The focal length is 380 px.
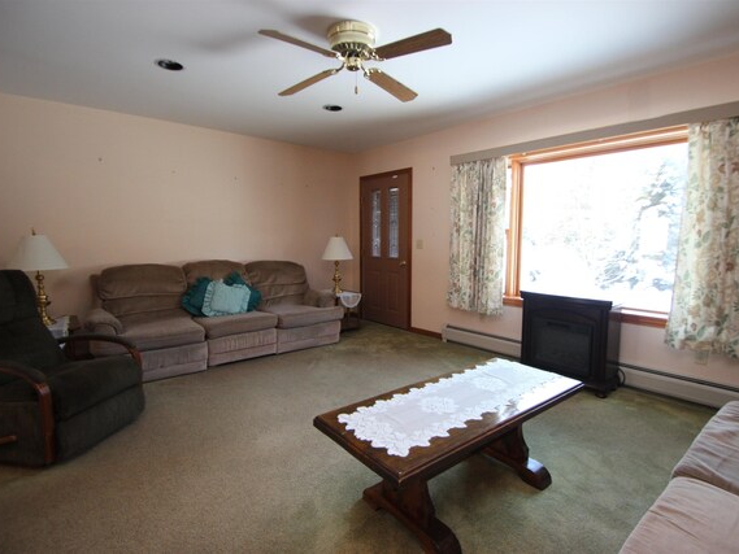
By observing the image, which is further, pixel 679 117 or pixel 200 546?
pixel 679 117

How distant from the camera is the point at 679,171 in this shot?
3000mm

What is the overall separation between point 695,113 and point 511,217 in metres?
1.67

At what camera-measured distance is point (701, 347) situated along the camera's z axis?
271 centimetres

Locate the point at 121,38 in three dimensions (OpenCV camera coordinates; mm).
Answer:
(-1547, -1493, 2401)

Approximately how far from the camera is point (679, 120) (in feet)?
9.03

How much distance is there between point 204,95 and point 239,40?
1143 millimetres

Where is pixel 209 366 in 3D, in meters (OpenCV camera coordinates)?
(-1.53, 0.86, 3.67)

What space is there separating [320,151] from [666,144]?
4058 millimetres

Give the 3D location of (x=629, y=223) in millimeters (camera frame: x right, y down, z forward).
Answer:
(2277, -465, 3274)

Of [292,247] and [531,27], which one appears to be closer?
[531,27]

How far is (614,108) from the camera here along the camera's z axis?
310cm

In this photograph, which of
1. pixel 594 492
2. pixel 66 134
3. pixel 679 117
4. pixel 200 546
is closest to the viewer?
pixel 200 546

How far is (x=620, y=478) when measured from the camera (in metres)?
2.00

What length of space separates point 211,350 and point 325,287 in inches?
93.1

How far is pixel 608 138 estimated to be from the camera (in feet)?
10.3

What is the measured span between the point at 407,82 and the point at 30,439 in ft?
11.2

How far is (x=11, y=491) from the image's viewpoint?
1939 mm

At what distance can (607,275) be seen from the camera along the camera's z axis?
11.3 ft

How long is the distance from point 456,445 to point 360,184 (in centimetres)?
469

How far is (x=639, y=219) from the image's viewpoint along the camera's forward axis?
321 cm

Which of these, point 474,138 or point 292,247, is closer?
point 474,138

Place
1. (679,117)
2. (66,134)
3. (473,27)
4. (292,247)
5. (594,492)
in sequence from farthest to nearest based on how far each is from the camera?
(292,247) → (66,134) → (679,117) → (473,27) → (594,492)
